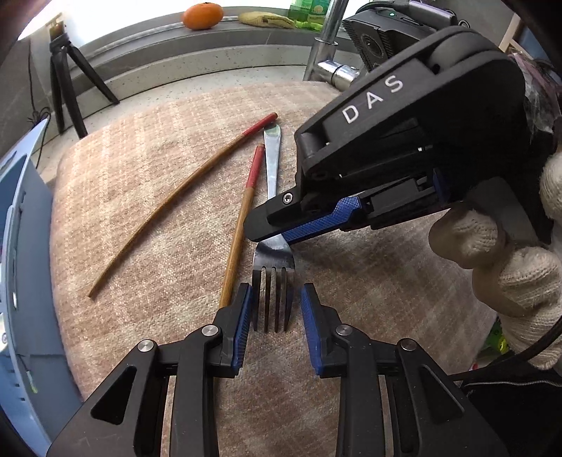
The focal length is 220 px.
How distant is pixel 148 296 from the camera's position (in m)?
0.111

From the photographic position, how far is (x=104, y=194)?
13.1 centimetres

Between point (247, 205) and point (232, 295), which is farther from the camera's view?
point (247, 205)

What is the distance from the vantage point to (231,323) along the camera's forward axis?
0.272 ft

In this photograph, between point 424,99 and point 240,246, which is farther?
point 240,246

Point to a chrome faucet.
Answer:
(326, 46)

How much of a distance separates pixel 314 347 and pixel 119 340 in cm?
11.6

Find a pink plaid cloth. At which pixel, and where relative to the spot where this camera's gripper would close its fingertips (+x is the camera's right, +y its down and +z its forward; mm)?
(158, 246), offset (-77, -27, -6)

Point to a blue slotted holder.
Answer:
[21,246]

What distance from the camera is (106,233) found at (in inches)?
4.72

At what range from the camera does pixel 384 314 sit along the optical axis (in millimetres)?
129

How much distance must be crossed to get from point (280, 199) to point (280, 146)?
3.83 inches

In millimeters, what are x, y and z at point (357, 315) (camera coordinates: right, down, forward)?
(52, 53, 127)

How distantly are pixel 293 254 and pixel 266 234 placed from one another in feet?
0.109

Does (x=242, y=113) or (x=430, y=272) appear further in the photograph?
(x=242, y=113)

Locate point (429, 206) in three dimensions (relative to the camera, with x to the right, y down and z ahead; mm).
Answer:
(83, -15, 96)

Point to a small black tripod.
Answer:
(66, 88)

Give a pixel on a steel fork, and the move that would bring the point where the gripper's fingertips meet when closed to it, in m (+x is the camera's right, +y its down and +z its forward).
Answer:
(272,168), offset (-0.003, -0.085, 0.030)

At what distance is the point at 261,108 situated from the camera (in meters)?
0.195

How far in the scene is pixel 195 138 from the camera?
16.6 centimetres

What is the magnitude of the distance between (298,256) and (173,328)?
0.295ft

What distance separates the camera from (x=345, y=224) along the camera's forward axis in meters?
0.117
